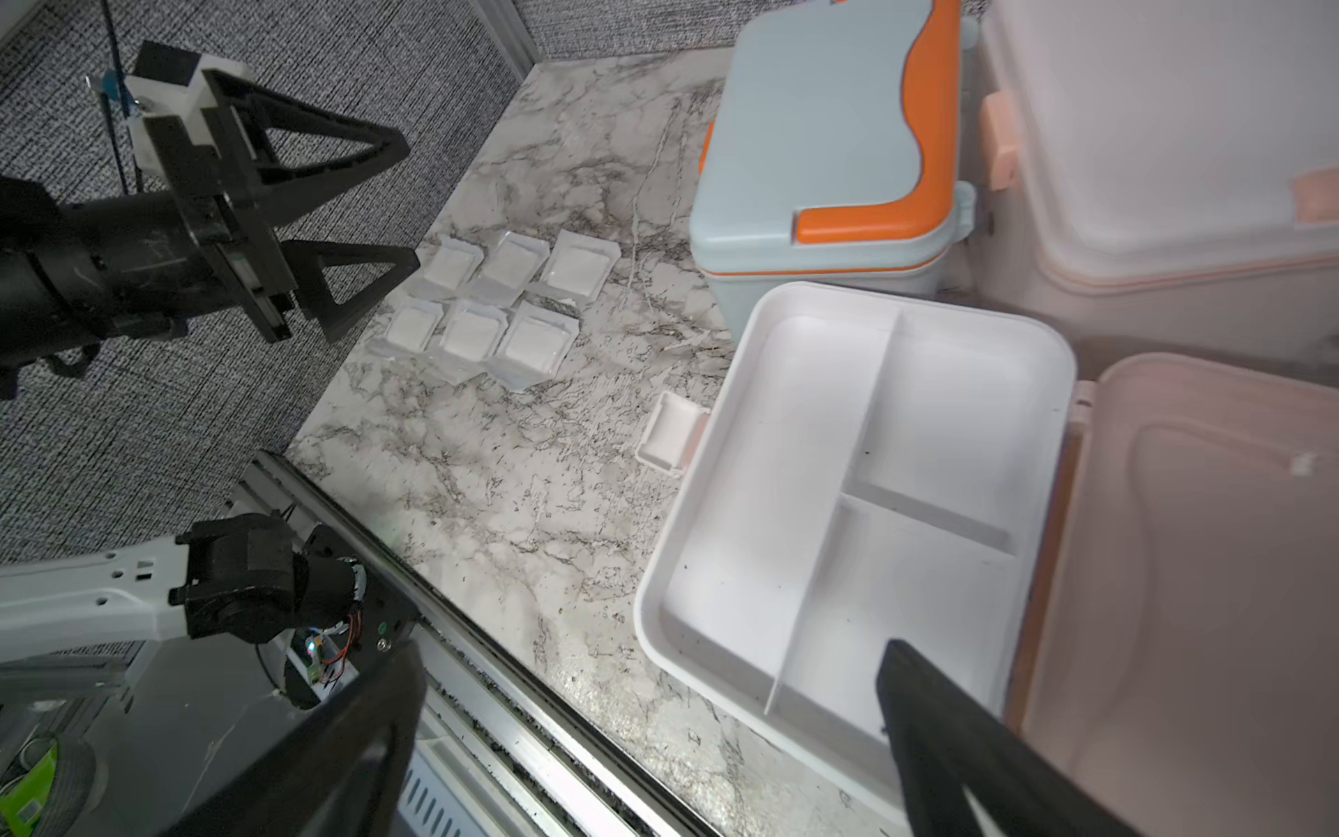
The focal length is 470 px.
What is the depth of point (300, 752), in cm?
6.4
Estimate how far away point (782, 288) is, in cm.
29.1
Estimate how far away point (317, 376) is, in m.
0.726
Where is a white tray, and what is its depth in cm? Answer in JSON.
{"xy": [855, 471], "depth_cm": 25.7}
